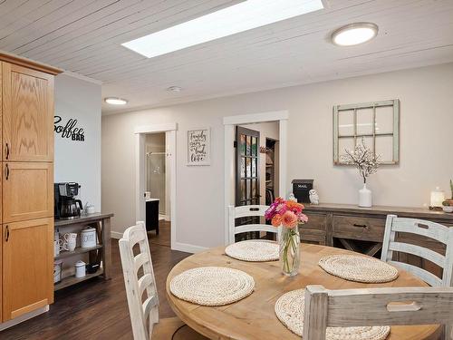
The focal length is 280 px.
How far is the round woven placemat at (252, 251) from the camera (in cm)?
184.8
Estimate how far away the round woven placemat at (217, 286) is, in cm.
130.4
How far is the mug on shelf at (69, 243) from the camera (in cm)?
301.6
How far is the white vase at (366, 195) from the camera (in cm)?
299.4
